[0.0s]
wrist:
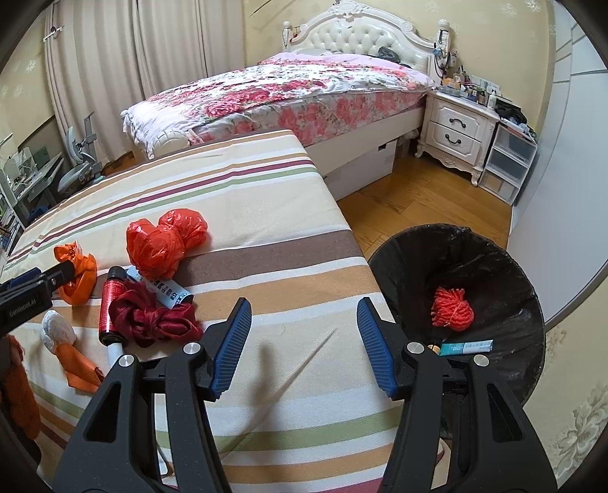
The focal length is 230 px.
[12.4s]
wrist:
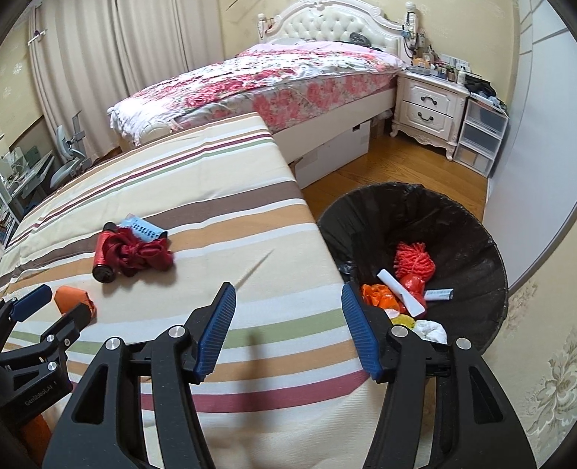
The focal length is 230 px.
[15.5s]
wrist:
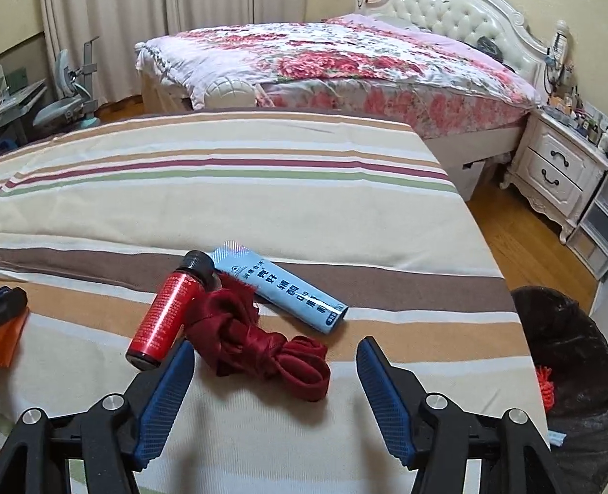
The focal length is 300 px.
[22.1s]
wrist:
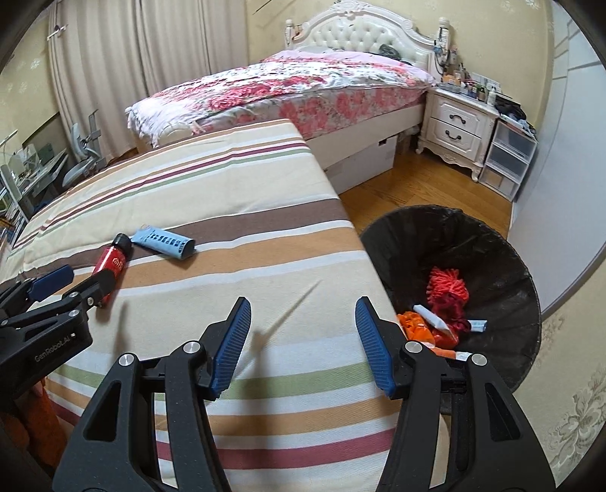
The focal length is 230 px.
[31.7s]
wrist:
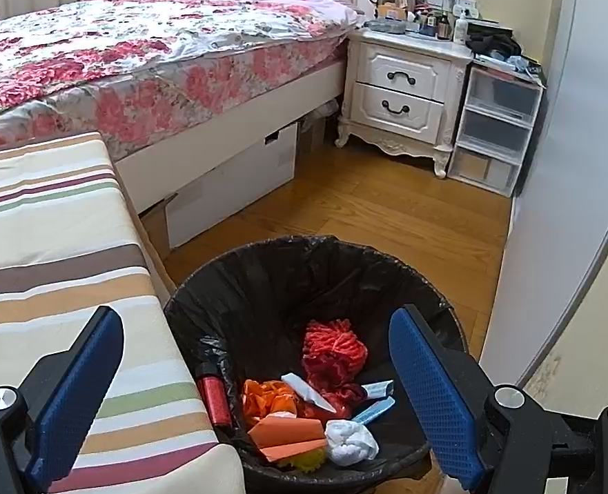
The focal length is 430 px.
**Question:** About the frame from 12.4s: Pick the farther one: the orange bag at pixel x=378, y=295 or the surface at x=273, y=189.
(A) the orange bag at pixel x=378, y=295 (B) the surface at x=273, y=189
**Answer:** (A) the orange bag at pixel x=378, y=295

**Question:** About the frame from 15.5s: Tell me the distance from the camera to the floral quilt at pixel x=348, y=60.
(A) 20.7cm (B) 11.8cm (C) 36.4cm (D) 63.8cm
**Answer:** (D) 63.8cm

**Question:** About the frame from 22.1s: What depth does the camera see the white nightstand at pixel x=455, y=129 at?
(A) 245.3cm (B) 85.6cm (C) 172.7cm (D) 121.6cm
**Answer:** (D) 121.6cm

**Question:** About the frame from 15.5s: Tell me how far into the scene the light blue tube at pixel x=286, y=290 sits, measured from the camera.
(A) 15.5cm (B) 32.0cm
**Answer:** (A) 15.5cm

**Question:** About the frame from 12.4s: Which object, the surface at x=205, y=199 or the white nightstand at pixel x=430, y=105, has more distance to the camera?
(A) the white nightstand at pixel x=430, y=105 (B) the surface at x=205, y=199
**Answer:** (A) the white nightstand at pixel x=430, y=105

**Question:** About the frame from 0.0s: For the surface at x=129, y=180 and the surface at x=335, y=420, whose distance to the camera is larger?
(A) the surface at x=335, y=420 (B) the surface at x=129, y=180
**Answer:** (B) the surface at x=129, y=180

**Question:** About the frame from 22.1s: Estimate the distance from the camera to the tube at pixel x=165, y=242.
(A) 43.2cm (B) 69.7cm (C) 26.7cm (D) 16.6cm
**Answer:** (D) 16.6cm

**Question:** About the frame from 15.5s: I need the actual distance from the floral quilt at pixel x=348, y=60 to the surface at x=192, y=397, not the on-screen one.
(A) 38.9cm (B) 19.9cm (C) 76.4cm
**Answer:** (C) 76.4cm

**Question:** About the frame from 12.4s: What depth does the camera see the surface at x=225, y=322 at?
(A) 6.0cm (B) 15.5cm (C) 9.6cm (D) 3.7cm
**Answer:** (C) 9.6cm

